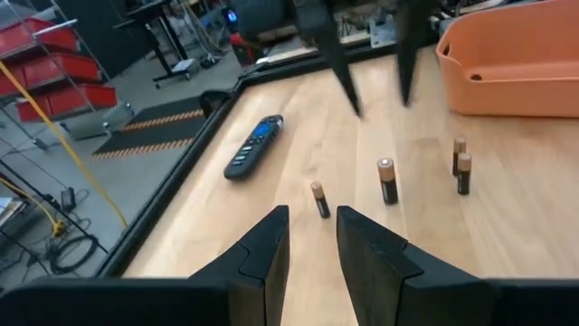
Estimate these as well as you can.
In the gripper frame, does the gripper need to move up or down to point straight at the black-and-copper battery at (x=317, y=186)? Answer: Down
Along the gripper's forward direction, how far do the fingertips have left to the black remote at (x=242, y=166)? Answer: 26.2 centimeters
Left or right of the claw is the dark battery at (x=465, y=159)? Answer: Right
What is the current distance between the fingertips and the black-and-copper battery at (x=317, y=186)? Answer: 17.1 centimeters
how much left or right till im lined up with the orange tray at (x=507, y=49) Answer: Right 26.8 centimeters
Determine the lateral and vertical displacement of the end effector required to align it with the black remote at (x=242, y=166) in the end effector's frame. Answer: Left 7.6 centimeters, down 7.5 centimeters
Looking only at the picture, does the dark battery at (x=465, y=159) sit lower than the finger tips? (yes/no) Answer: No
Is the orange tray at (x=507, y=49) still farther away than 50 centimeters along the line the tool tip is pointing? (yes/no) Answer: No
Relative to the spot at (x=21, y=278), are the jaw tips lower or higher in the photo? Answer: Higher
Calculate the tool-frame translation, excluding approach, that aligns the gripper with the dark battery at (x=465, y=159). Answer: Right 13.5 centimeters, down 2.3 centimeters
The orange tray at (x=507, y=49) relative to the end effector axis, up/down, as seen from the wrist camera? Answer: Up 6.9 centimeters
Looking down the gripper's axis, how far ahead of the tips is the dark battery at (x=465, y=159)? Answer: 13.5 centimeters
